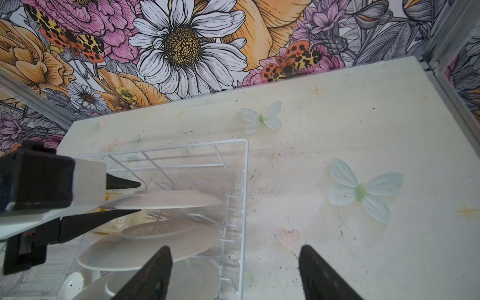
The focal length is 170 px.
Would a 0.4 m advance of the TCP along its approach vector fall short of the dish rack near x=205, y=167?
no
The gripper must shift which way to line up with the dish rack near x=205, y=167, left or right?
Looks like left.
